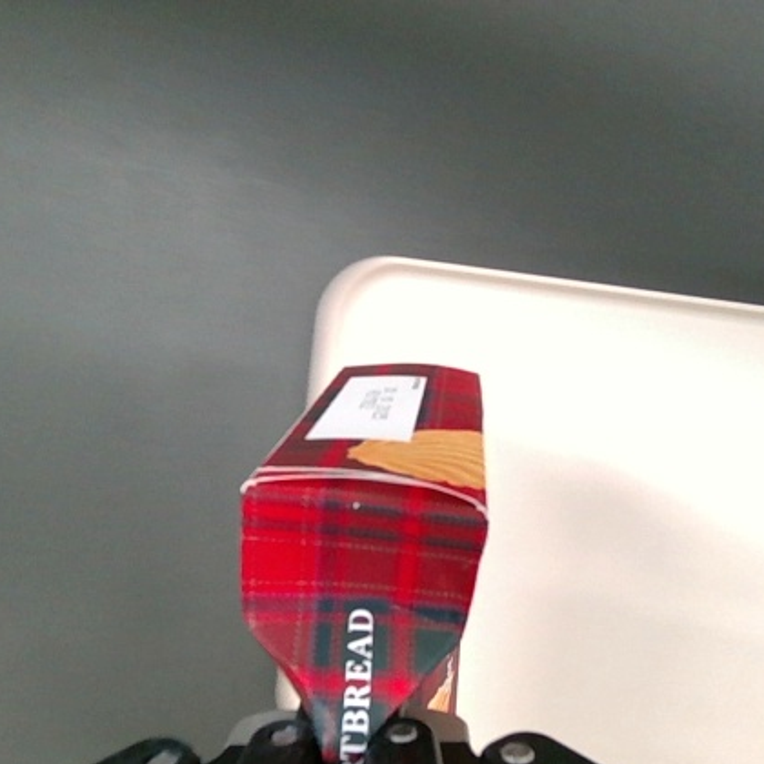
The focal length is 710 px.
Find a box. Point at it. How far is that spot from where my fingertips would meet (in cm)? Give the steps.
Where the fingertips would meet: pixel (354, 672), depth ≈ 16.3 cm
Box: pixel (366, 546), depth ≈ 11.8 cm
Ahead = object depth - fingertip depth = 11.8 - 16.3 = -4.5 cm
Right of the fingertips ≈ 0.5 cm
Down from the fingertips ≈ -3.6 cm
Total distance = √(ahead² + right² + down²) = √((-4.5)² + 0.5² + (-3.6)²) = 5.8 cm
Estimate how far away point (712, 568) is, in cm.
37.3
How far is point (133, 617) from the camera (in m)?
0.389
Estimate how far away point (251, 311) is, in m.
0.366
